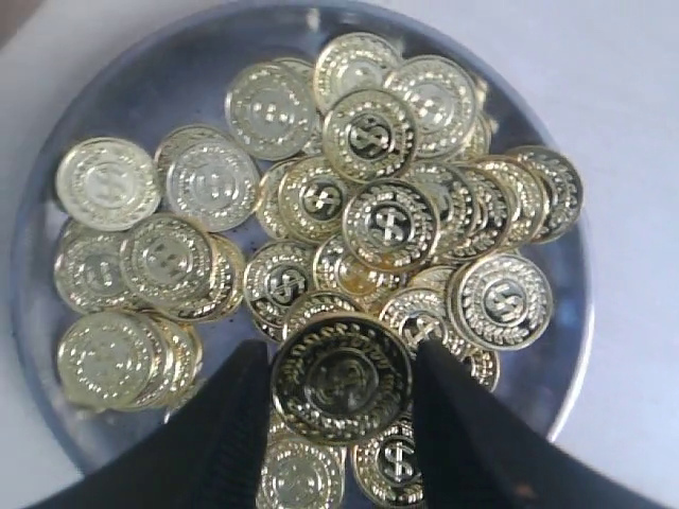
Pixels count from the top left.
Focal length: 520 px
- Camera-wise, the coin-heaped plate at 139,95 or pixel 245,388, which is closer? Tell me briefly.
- Pixel 245,388, I think.
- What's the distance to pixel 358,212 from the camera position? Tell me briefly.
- Somewhere near 0.190 metres.
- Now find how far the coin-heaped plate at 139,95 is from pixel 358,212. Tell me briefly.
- It's about 0.089 metres.
